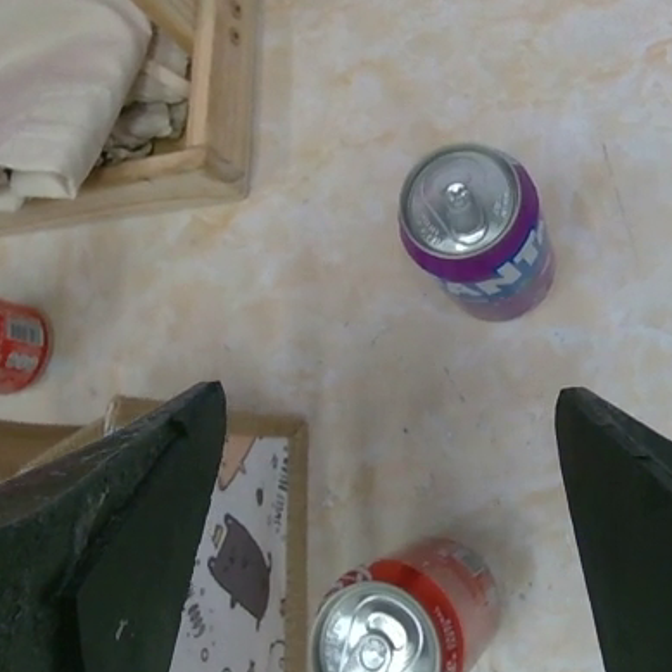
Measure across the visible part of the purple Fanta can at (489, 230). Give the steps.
Actual size ≈ 6.1 cm
Endpoints: (408, 251), (542, 217)
Size in the image = √((542 − 408)² + (251 − 217)²) = 138 px
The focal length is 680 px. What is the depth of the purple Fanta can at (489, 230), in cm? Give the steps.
Depth = focal length × actual size / size in the image = 680 × 6.1 / 138 = 30.1 cm
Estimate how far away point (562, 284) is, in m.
0.390
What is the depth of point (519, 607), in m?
0.357
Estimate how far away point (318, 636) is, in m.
0.269
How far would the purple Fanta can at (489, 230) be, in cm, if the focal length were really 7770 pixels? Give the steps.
Depth = focal length × actual size / size in the image = 7770 × 6.1 / 138 = 343.5 cm
